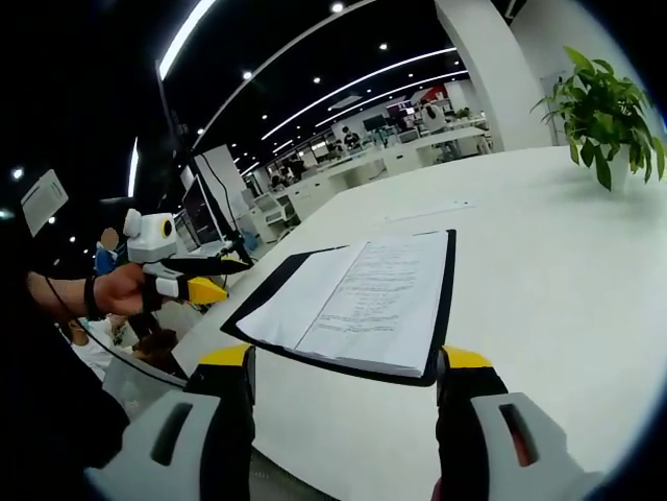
Q1. Find the distance between the point at 262,289 and the camera.
A1. Approx. 0.560 m

Q2. Compare the point at 335,440 with the point at 426,138: which one is closer to the camera?
A2. The point at 335,440

Q3. What's the distance to the point at 419,379 from the camera position?
A3. Approx. 0.193 m

Q4. does the camera sit more than 2.4 m from the point at 349,140
A4. Yes

Q5. Which one is more distant from the lens: the point at 375,431 or the point at 508,192?
A5. The point at 508,192

Q6. Tell me how far it is between the point at 349,140 and the point at 426,138.
A6. Approx. 3.140 m

